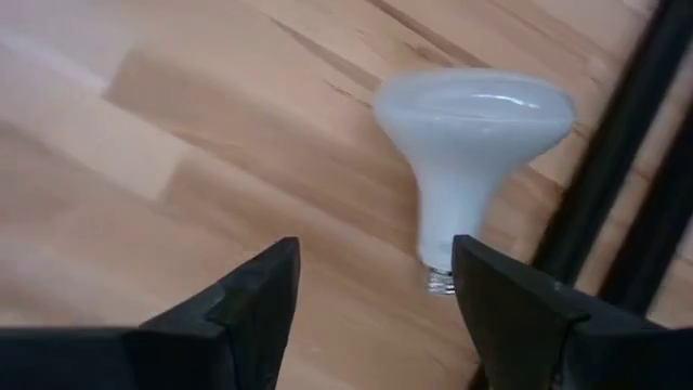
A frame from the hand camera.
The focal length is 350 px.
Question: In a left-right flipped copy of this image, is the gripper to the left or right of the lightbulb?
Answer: Right.

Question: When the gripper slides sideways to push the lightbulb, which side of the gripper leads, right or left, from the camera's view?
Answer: Right.

